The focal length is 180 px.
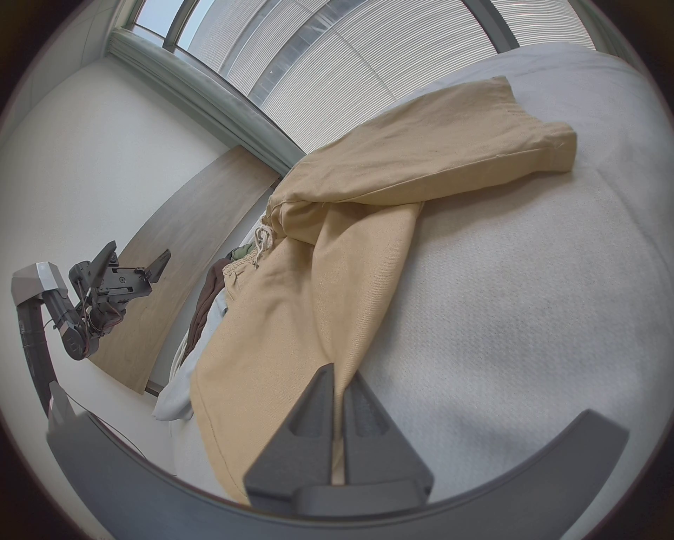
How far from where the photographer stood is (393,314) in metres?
0.09

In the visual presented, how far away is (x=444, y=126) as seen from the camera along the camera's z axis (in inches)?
5.08

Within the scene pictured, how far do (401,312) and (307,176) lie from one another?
0.16m

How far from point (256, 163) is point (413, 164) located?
1.36 m

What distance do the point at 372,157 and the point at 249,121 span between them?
4.143 ft

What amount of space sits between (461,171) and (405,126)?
0.438ft

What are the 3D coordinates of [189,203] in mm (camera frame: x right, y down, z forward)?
(-801, -365, 787)

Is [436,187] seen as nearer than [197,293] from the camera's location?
Yes

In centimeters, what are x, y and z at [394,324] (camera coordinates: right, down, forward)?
(3.0, 2.8, 9.1)

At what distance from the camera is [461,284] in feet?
0.25

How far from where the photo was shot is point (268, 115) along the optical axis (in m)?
0.94

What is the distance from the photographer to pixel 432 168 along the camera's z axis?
89 mm

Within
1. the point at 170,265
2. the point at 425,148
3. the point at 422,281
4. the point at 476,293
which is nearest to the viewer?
the point at 476,293

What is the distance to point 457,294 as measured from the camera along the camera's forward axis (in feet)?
0.25

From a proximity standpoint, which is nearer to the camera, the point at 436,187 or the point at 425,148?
the point at 436,187

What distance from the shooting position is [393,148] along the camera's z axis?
0.451 feet

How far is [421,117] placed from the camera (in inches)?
6.11

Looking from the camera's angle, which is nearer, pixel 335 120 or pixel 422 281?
pixel 422 281

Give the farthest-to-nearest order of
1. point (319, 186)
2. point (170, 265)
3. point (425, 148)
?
point (170, 265) > point (319, 186) > point (425, 148)

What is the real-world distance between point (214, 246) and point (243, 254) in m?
0.60

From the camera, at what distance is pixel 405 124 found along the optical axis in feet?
0.53

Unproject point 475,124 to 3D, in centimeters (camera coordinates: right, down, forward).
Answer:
(12.0, -12.5, 10.6)

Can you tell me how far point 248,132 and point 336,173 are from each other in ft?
4.19
